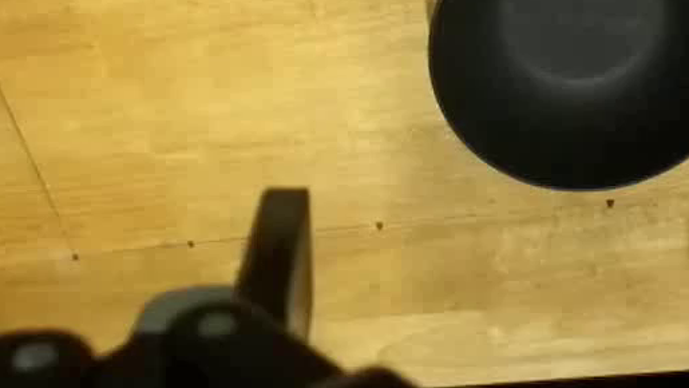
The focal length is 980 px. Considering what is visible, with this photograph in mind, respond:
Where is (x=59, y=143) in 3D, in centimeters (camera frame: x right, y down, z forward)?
(-15.3, -2.7, 53.9)

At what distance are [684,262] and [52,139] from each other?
35.1cm

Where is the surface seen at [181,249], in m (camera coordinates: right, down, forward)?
(-0.092, 0.031, 0.567)

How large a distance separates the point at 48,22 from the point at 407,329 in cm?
26.1

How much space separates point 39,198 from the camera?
561 millimetres

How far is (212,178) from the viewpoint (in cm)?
53.9

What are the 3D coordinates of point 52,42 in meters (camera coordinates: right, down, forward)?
(-0.147, -0.077, 0.507)

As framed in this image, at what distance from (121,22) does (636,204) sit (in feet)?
0.928

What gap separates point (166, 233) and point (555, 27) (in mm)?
247

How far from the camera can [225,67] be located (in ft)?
1.643

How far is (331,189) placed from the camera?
0.532 meters

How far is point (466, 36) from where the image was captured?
453mm

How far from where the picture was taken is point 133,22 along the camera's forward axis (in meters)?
0.495

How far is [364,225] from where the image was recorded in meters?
0.543

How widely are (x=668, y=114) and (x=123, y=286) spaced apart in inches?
12.79

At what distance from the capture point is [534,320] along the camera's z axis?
56.7cm

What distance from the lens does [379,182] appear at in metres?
0.527

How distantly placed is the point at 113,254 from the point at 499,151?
0.240 meters
